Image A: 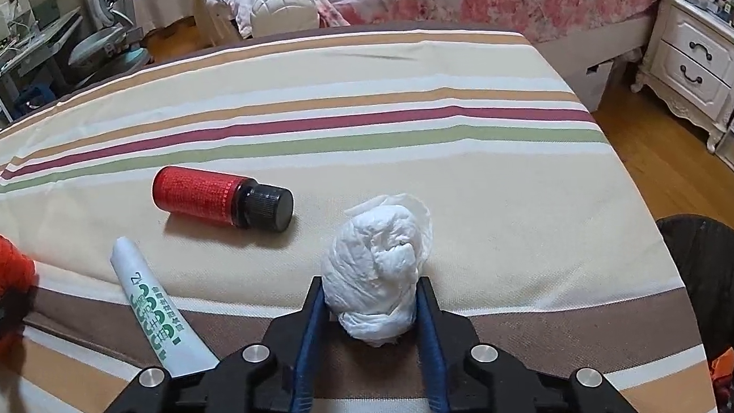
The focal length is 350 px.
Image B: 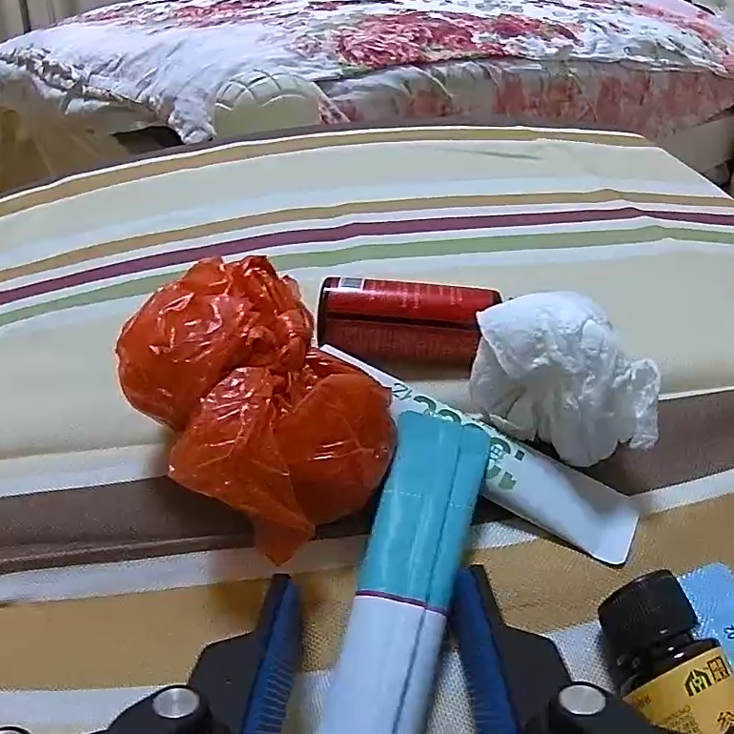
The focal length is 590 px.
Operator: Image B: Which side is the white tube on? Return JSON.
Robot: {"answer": "right"}
